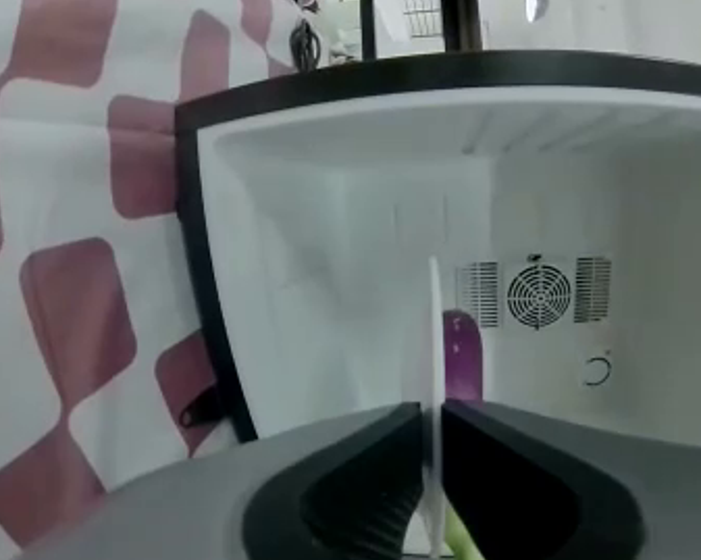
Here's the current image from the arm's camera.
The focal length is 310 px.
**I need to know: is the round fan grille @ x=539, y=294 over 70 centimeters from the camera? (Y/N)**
N

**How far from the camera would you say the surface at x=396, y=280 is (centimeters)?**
Its depth is about 41 centimeters.

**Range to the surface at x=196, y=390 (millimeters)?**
Close to 263 millimeters.

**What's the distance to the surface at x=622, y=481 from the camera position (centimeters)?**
About 4 centimeters.

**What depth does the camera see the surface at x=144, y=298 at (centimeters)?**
Maybe 22 centimeters.

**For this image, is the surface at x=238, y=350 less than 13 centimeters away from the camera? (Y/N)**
N

